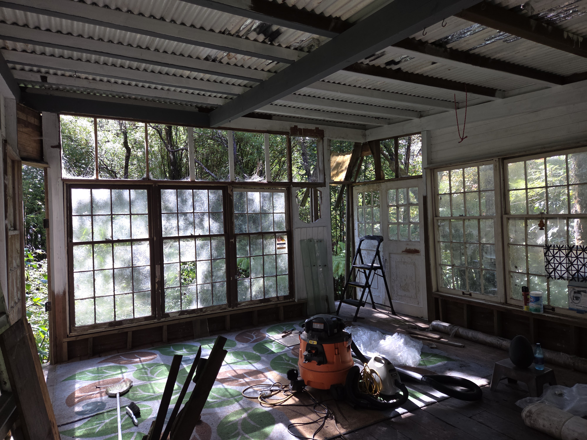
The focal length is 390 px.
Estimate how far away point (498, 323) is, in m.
4.602
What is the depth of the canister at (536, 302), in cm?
406.7
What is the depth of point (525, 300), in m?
4.131
